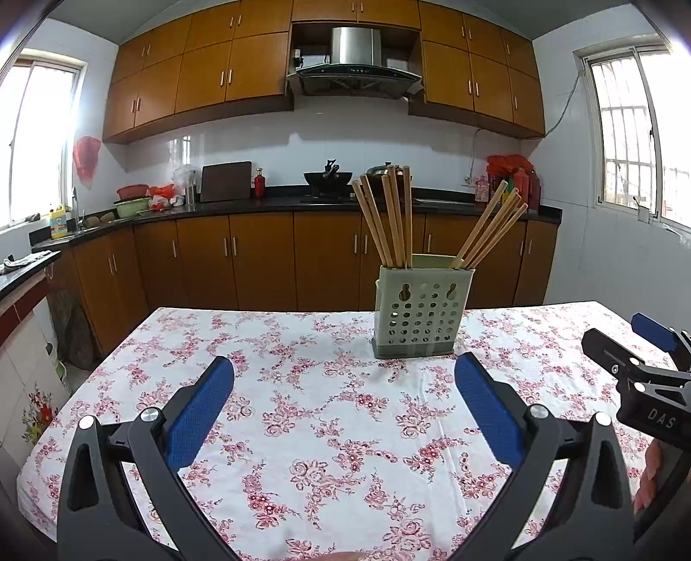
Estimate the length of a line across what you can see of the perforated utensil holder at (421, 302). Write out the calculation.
Real span: about 15.2 cm
Edges: (418, 356), (427, 254)
Span in pixels = sqrt((427 - 418)^2 + (356 - 254)^2) = 102 px
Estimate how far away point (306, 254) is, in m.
1.486
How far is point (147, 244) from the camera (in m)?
1.374
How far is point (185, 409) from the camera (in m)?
0.071
